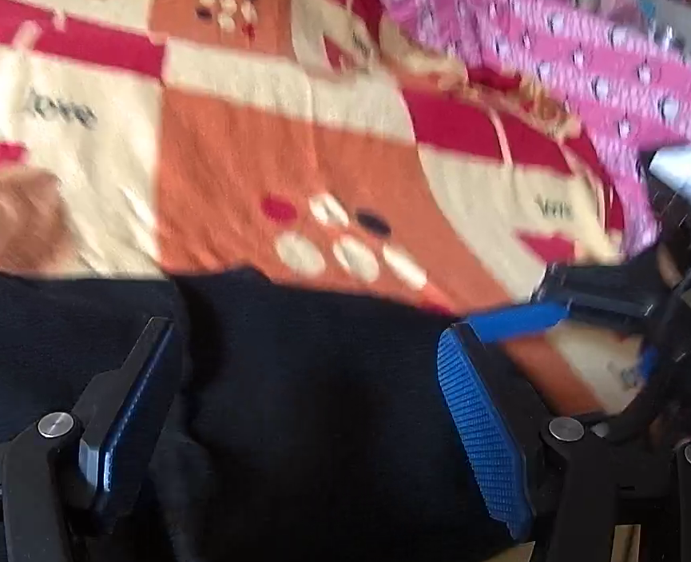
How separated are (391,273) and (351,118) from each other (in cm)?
19.1

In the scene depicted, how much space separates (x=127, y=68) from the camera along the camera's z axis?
0.345 meters

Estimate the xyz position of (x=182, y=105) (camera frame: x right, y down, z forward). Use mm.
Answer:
(-129, -137, 355)

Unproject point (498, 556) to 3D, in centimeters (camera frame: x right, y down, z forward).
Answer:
(6.4, 11.5, 17.3)

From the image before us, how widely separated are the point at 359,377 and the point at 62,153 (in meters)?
0.245

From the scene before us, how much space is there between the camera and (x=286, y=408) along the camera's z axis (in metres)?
0.167

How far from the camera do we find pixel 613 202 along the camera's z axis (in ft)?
2.529

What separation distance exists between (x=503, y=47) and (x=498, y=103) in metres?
0.330

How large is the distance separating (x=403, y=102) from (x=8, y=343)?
1.455 feet

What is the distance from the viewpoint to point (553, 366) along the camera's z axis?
0.297 meters

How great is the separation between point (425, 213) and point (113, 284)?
0.931 feet

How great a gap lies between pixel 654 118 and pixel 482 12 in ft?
2.079

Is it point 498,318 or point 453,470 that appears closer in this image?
point 453,470

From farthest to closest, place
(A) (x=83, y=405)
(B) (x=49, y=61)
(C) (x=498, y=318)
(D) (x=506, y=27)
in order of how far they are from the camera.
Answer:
1. (D) (x=506, y=27)
2. (B) (x=49, y=61)
3. (C) (x=498, y=318)
4. (A) (x=83, y=405)

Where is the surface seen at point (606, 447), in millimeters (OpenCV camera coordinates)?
(46, 31, 75)

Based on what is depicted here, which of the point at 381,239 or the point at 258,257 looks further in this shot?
the point at 381,239

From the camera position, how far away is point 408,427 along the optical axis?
7.12 inches

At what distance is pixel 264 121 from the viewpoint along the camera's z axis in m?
0.392

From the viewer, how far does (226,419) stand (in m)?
0.156

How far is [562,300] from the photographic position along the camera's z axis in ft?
0.820

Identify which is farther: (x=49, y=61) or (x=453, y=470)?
(x=49, y=61)

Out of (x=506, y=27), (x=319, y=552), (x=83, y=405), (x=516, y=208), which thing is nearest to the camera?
(x=83, y=405)

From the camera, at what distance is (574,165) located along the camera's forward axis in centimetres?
59.7
